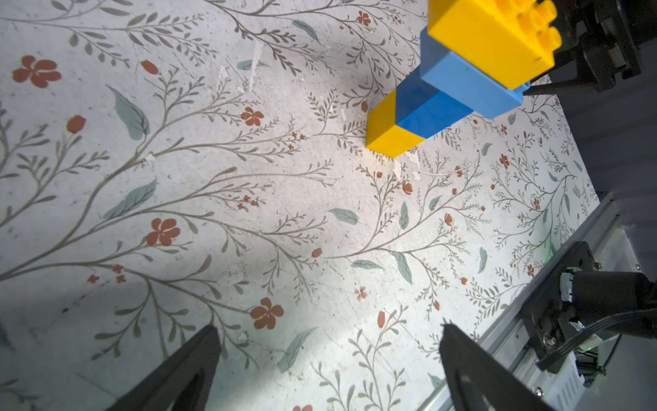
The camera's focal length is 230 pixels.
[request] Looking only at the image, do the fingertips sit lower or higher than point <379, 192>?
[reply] The fingertips are lower in the image.
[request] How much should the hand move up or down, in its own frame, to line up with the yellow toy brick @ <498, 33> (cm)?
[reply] The gripper should go 10.5 centimetres up.
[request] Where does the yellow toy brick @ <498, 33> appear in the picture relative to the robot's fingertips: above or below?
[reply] The yellow toy brick @ <498, 33> appears above the robot's fingertips in the picture.
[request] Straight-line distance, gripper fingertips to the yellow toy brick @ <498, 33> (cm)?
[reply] It measures 14.2 centimetres.
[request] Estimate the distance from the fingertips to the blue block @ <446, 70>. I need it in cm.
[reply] 13.5 centimetres in a straight line.
